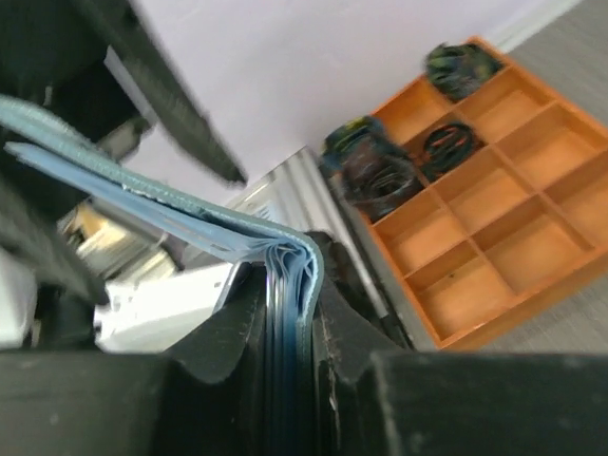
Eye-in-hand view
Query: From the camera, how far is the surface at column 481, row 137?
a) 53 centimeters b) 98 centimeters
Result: a) 53 centimeters
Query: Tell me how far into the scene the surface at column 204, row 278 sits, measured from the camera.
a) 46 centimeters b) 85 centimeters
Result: a) 46 centimeters
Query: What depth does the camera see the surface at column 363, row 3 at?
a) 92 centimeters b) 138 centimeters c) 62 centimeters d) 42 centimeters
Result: c) 62 centimeters
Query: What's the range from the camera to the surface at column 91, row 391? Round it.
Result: 3 centimeters
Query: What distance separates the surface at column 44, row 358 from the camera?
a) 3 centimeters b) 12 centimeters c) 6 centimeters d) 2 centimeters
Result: a) 3 centimeters
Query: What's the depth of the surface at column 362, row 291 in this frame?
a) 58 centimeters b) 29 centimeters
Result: a) 58 centimeters
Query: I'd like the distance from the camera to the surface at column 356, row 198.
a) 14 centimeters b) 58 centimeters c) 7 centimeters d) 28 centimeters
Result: b) 58 centimeters
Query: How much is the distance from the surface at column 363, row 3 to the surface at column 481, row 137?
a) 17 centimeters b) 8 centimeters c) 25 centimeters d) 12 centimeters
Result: c) 25 centimeters
